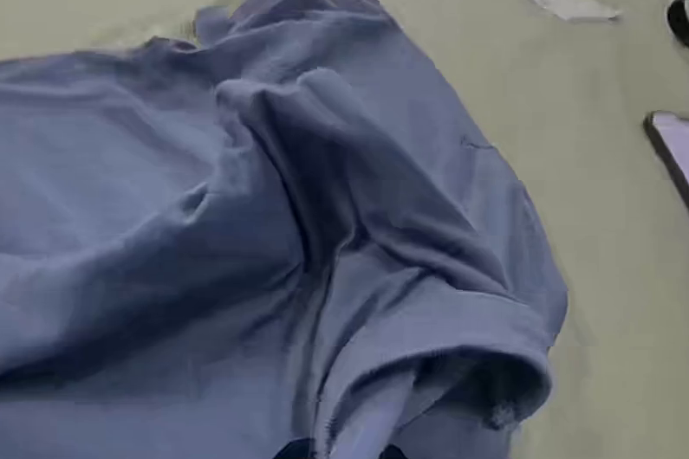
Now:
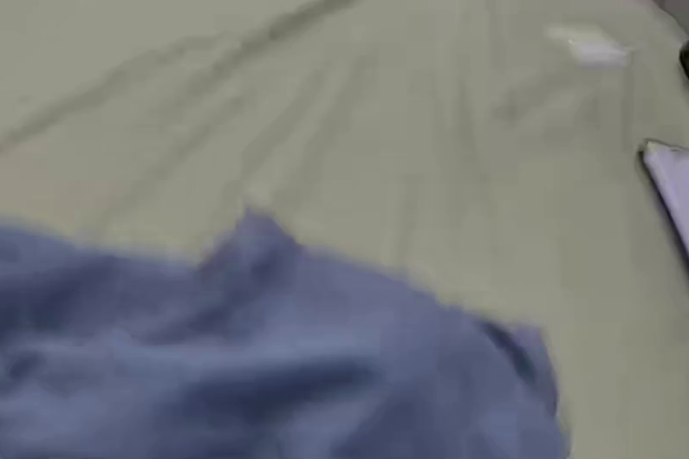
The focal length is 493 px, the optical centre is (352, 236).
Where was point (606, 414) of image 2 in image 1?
[654, 451]
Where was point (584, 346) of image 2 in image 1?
[623, 370]
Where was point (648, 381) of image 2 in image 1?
out of view
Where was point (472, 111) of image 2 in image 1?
[458, 85]
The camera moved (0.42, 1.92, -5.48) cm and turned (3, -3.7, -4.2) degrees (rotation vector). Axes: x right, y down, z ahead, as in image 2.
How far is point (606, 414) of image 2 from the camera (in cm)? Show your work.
Same point in image 1: (654, 451)
Lens distortion: too large to triangulate
Depth ~ 20.4 cm
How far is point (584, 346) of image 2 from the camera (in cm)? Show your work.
Same point in image 1: (623, 370)
Lens distortion: too large to triangulate
Depth ~ 23.0 cm
